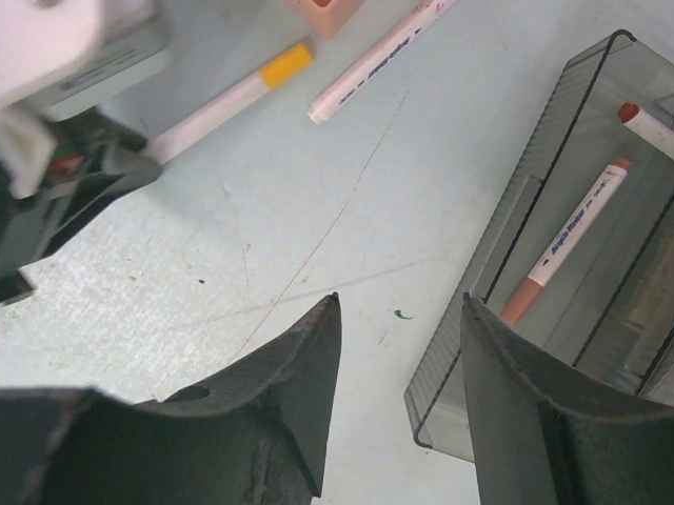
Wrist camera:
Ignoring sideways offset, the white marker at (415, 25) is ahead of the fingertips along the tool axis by nineteen centimetres.
